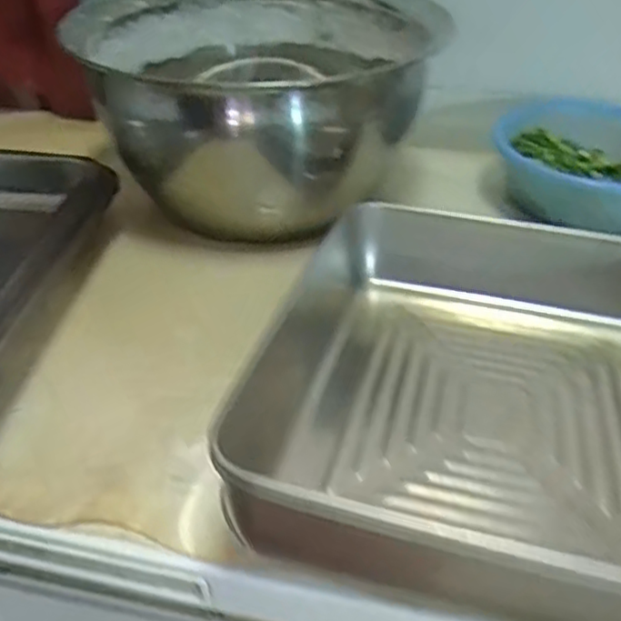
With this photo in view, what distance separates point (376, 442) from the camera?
0.35 meters

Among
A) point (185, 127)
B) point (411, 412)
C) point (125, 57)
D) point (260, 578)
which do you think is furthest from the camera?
point (125, 57)

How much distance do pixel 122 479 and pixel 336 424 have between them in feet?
0.43

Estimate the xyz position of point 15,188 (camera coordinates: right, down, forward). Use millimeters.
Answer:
(-249, -103, 564)

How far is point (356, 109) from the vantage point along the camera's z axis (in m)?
0.51

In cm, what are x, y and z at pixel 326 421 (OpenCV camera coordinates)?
(0.9, 6.0, 36.6)

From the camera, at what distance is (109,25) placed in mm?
602

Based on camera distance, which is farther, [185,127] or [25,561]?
[185,127]

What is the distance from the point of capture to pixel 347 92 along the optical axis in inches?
19.46

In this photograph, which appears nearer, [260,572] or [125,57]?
[260,572]

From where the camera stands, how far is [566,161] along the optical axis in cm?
65.5

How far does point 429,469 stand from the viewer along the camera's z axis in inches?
13.56

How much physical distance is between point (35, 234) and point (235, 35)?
11.50 inches

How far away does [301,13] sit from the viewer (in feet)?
2.20

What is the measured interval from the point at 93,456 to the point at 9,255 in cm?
29.0

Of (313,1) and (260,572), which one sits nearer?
(260,572)

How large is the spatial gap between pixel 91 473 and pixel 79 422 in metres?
0.05

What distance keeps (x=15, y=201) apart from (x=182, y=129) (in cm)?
16.4

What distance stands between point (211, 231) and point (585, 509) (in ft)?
1.15

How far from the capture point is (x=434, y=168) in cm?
65.2

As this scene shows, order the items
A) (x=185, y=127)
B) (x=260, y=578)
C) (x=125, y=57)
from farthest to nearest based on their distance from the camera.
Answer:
(x=125, y=57) → (x=185, y=127) → (x=260, y=578)

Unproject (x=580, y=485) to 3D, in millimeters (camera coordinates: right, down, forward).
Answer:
(137, 89, 345)

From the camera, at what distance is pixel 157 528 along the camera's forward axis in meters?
0.37
